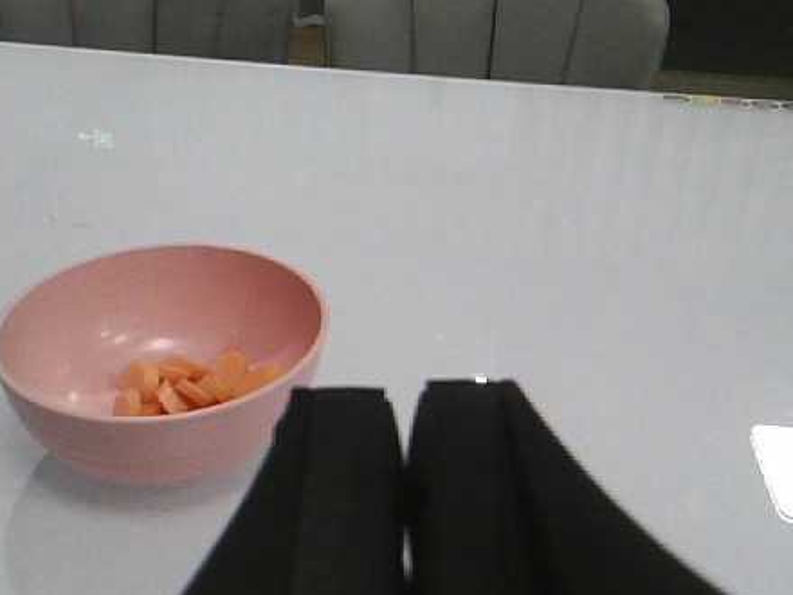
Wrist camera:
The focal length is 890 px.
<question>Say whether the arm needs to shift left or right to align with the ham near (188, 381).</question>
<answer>Left for the ham near (188, 381).</answer>
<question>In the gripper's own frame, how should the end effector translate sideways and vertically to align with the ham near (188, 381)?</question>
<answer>The gripper should go 9.2 cm left and 14.1 cm down.</answer>
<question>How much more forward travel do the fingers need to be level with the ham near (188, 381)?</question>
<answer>24.6 cm forward.</answer>
